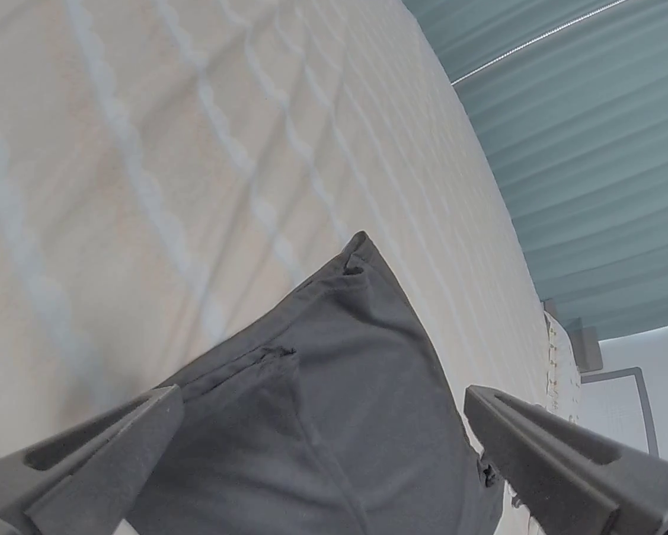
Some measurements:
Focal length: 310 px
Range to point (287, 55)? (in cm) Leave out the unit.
28.6

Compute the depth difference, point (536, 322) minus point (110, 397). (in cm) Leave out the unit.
100.6

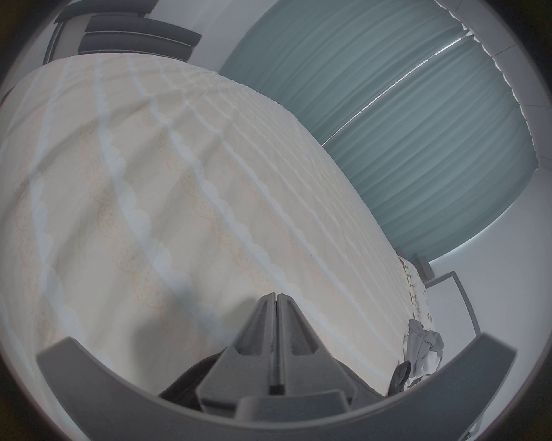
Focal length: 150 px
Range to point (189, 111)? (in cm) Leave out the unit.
18.5

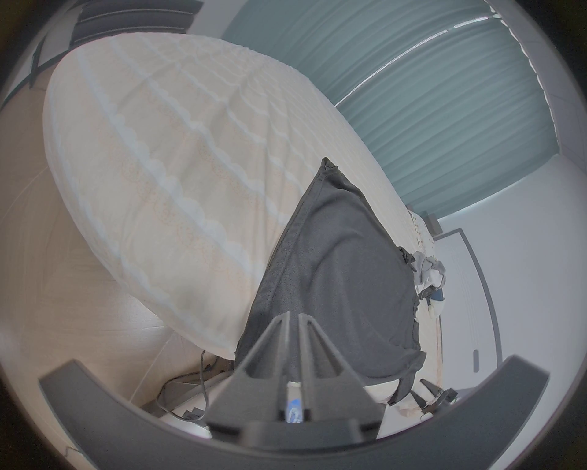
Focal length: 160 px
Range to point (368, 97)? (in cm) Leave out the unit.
108.4

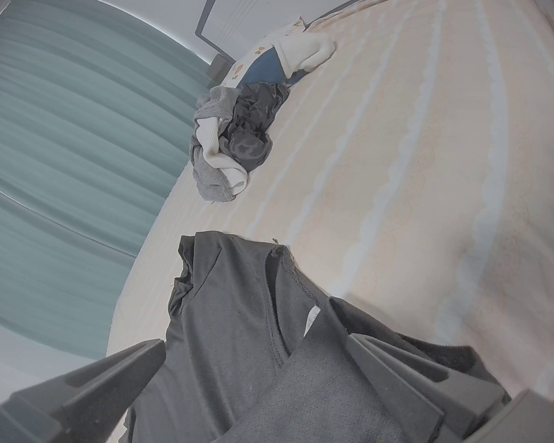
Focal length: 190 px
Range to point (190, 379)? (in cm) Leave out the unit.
18.8

